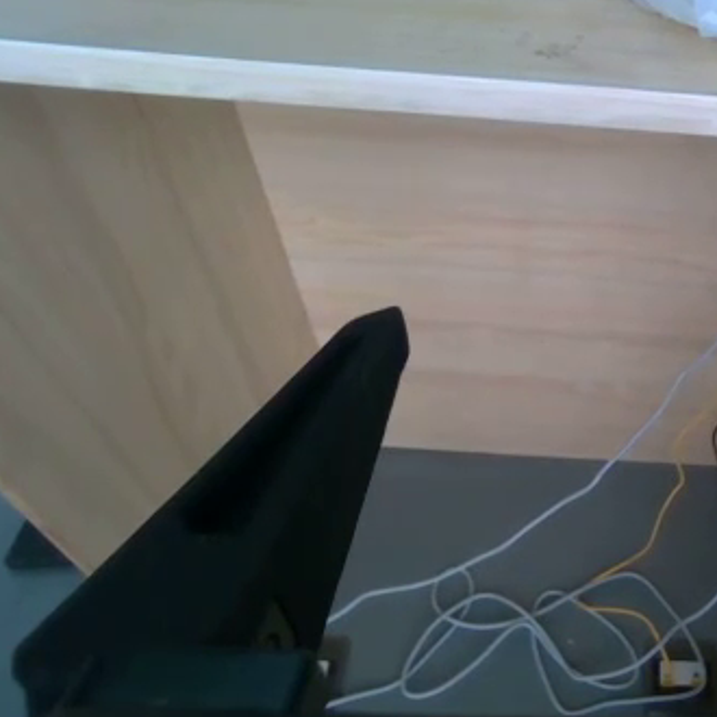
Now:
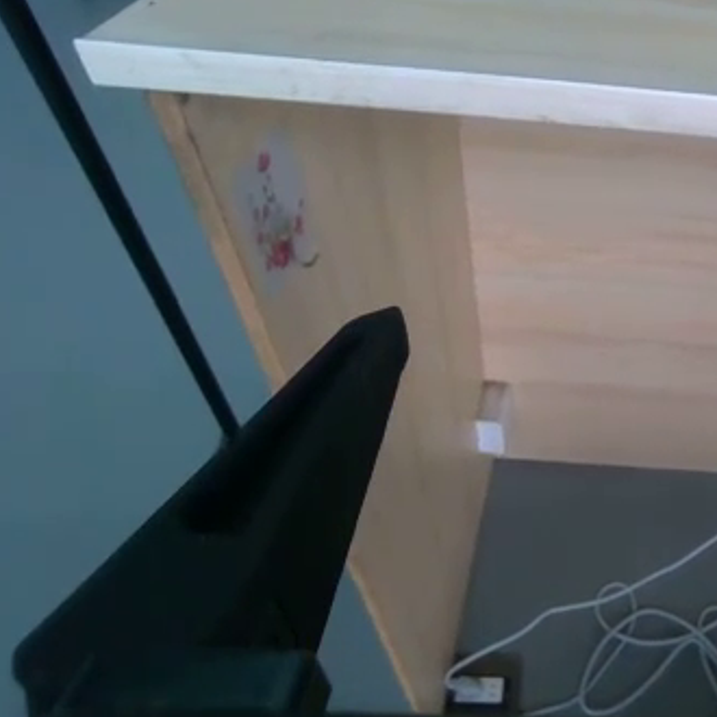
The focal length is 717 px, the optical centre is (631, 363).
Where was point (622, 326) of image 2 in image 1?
[438, 308]
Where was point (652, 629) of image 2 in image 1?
[485, 612]
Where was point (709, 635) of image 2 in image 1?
[541, 619]
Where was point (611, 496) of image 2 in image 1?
[465, 480]
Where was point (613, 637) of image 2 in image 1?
[444, 621]
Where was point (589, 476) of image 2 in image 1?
[447, 460]
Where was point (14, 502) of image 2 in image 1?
out of view
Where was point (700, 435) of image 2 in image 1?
[549, 420]
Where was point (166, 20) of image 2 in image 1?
out of view
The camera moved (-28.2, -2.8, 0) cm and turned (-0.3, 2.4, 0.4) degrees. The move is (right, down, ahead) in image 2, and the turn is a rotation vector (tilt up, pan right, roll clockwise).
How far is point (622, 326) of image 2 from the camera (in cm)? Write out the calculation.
In image 1: (438, 308)
Lens distortion: small
With the camera's turn undone = (438, 308) rotated by (0.3, -2.4, -0.4) degrees = (405, 305)
Shift in x = 405 - 622 = -217 px
Pixels from centre = 405 - 631 = -226 px
Depth = (focal length × move right - pixels from centre × move ahead) / shift = (717 × (-28.2) - (-226) × 0) / (-217) = (-20219.4 - 0) / (-217) = -20219.4 / (-217) = 93.2 cm
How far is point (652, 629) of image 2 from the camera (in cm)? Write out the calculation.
In image 1: (485, 612)
Lens distortion: small
With the camera's turn undone = (485, 612) rotated by (0.3, -2.4, -0.4) degrees = (455, 611)
Shift in x = 455 - 652 = -197 px
Pixels from centre = 455 - 631 = -176 px
Depth = (focal length × move right - pixels from centre × move ahead) / shift = (717 × (-28.2) - (-176) × 0) / (-197) = (-20219.4 - 0) / (-197) = -20219.4 / (-197) = 102.6 cm
